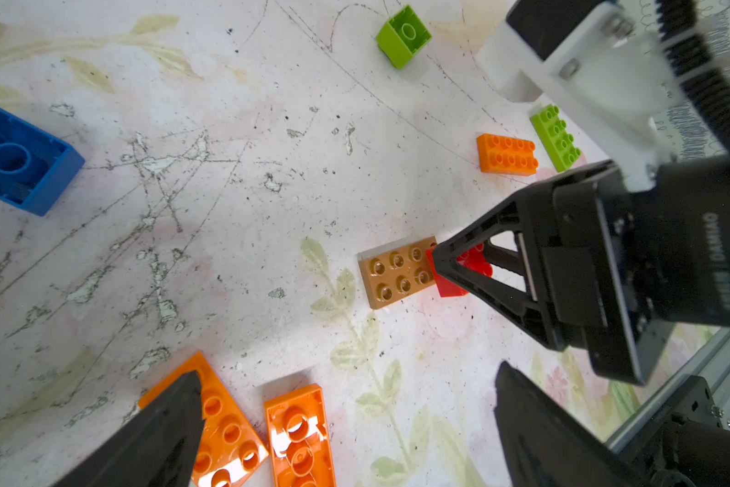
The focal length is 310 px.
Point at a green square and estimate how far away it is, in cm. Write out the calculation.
Position in the image: (404, 35)
Edge pixels: (384, 52), (421, 22)
Span in pixels = sqrt((421 - 384)^2 + (52 - 22)^2) = 48 px
Actual span: about 3.9 cm
Distance from the camera = focal length * actual span / span in pixels = 310 * 3.9 / 48 = 25.2 cm
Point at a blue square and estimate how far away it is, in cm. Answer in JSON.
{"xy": [7, 158], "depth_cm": 13.4}
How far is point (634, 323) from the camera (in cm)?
10.3
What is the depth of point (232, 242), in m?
0.182
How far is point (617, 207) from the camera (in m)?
0.105
